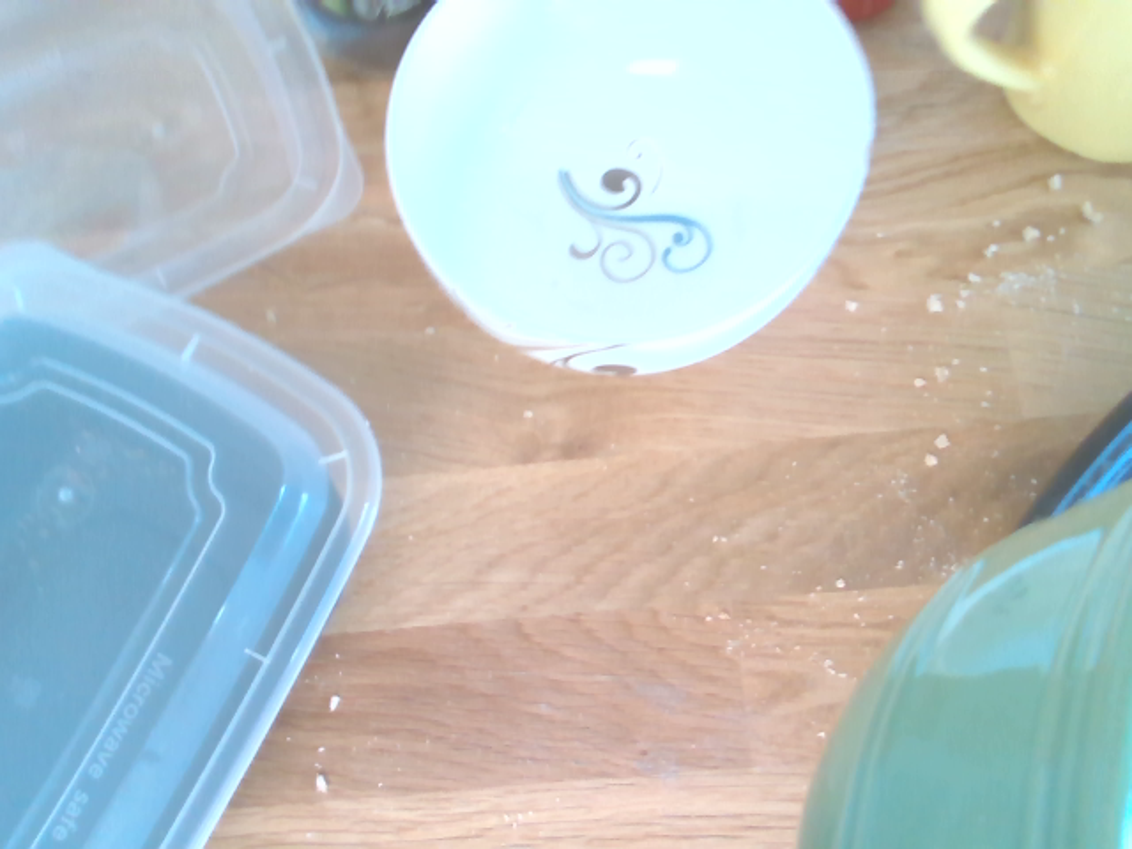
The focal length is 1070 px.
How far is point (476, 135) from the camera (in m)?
0.34
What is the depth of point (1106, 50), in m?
0.31
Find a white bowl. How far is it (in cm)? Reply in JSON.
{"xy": [627, 177], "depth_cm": 36.3}
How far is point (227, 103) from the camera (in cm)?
39.2
